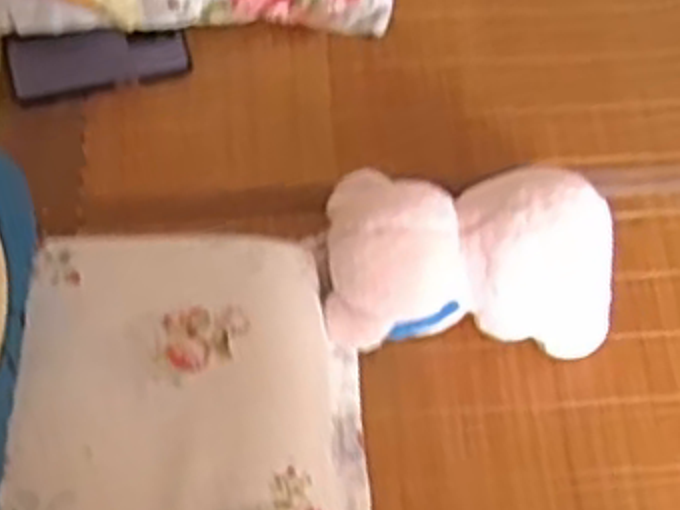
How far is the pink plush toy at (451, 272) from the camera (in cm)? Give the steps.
Opposite edges: (323, 256), (614, 266)
Actual size ≈ 23.3 cm
Size in the image = √((614 − 323)² + (266 − 256)²) = 291 px
Focal length ≈ 1140 px
Distance from the camera = focal length × actual size / size in the image = 1140 × 23.3 / 291 = 91.3 cm
